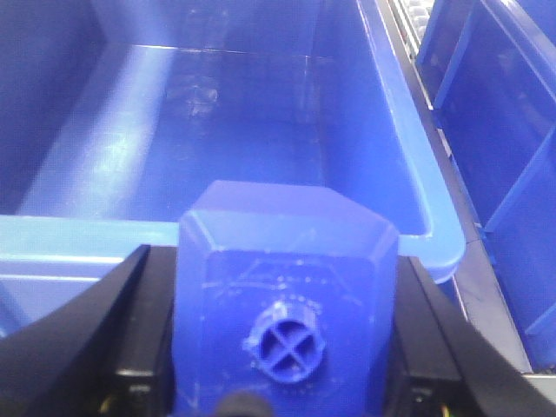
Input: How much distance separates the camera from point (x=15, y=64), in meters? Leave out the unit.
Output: 0.413
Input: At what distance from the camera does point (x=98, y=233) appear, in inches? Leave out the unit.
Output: 7.5
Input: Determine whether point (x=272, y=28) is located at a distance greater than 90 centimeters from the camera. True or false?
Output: false
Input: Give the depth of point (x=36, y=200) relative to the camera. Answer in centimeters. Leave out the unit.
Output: 40.6
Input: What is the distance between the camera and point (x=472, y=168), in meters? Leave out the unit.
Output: 0.437
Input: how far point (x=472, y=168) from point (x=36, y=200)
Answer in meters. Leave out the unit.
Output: 0.424
